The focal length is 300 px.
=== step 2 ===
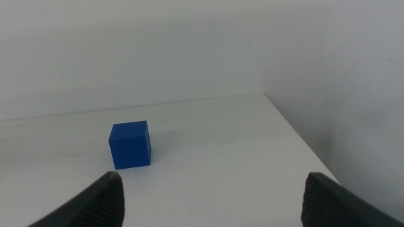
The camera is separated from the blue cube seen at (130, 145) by 43.0 cm.
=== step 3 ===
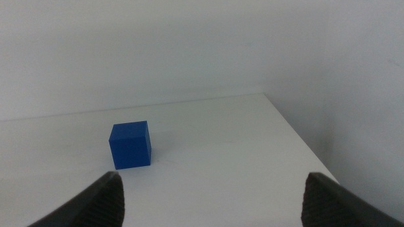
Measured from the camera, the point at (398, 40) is 45.1 cm away.
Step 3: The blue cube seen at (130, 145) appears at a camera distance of 43.1 cm.
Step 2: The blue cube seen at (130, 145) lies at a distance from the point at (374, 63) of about 41.9 cm.
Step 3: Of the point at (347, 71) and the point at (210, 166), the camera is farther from the point at (347, 71).
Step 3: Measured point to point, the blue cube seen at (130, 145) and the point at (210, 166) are 12.0 cm apart.
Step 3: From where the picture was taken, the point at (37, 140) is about 54.8 cm away.
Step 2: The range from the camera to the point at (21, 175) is 44.4 cm.
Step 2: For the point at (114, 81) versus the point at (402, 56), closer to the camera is the point at (402, 56).
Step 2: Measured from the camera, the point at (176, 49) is 62.0 cm away.
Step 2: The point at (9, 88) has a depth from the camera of 61.7 cm.
